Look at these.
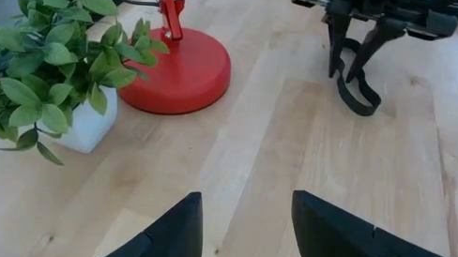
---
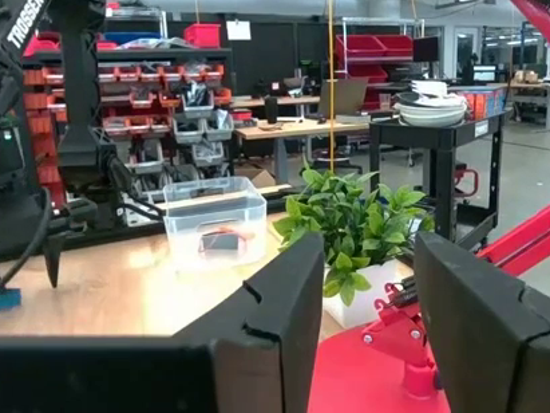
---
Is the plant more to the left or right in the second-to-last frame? left
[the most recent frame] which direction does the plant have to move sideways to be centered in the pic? left
